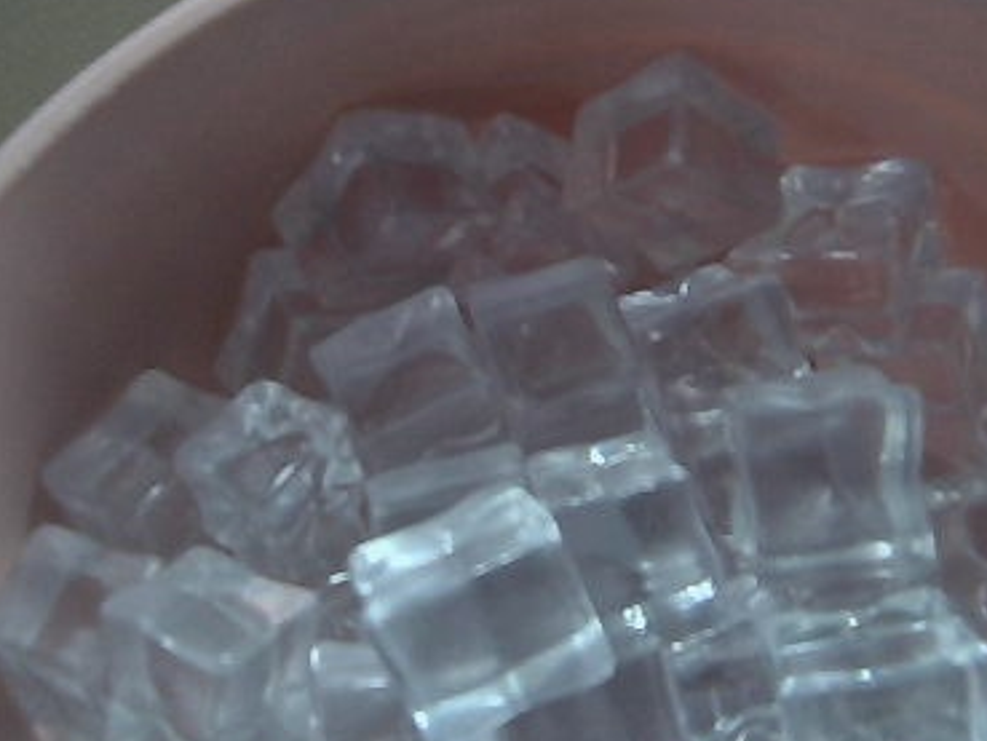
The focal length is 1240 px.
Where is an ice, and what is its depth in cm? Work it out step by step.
Pixel: (482, 616)
Edge pixels: (434, 517), (522, 709)
Size in pixels = sqrt((522 - 434)^2 + (709 - 517)^2) = 211 px
Actual size: about 2.4 cm
Depth = focal length * actual size / size in pixels = 1240 * 2.4 / 211 = 14.1 cm
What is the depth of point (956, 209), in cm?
18.4
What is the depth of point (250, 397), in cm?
17.8
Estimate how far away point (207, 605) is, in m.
0.165
